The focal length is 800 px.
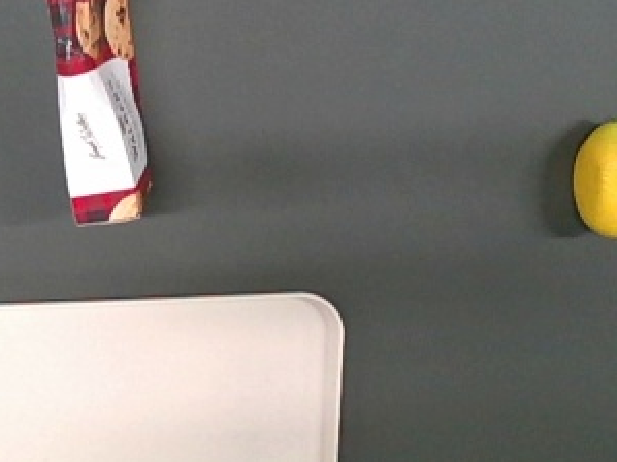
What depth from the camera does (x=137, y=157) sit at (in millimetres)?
489

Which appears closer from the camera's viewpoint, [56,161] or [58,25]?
[58,25]

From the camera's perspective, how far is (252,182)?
55.1 centimetres

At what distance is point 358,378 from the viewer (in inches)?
24.04

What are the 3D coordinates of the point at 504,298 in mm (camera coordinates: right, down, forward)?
(141, 49, 611)

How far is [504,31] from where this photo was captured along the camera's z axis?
550 mm

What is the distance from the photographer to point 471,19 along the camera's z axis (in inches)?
21.41

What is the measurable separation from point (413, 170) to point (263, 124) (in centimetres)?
11.0

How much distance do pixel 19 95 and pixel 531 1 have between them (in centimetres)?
34.1

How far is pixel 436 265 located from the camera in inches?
23.38

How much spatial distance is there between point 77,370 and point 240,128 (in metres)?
0.214

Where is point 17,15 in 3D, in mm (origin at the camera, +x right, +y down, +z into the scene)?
(-186, -138, 492)

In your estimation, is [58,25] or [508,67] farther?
[508,67]

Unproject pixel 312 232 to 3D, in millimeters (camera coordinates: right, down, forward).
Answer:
(1, 1, 570)

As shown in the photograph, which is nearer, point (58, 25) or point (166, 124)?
point (58, 25)

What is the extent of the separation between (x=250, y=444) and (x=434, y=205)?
0.226 m

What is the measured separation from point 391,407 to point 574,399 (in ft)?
0.470

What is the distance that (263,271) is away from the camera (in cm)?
57.3

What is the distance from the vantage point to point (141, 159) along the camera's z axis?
1.626 ft

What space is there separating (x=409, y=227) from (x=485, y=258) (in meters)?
0.062

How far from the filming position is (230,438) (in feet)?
1.990
